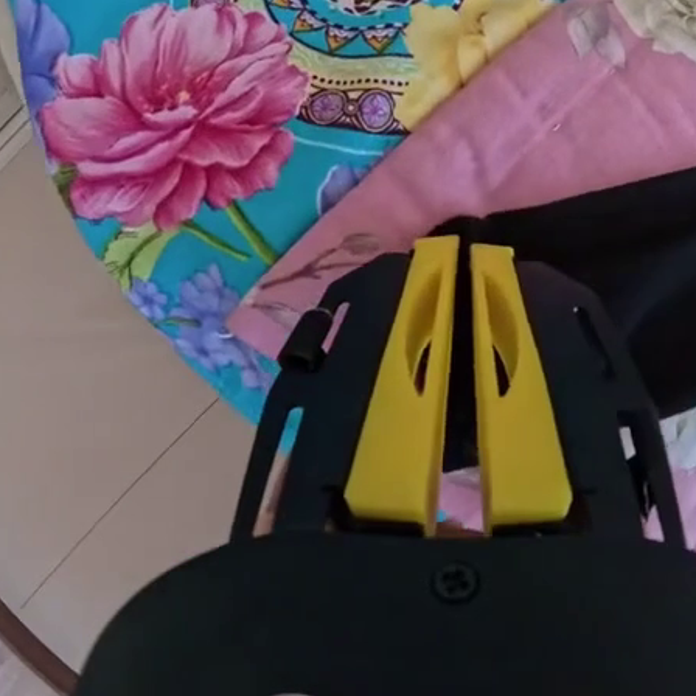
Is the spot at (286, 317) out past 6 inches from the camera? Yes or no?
Yes
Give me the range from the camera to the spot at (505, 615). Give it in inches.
1.9
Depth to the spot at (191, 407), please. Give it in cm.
91.1
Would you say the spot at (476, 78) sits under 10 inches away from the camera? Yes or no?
Yes
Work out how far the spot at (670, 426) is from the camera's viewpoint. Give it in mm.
207
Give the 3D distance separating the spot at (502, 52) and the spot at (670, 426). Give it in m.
0.239
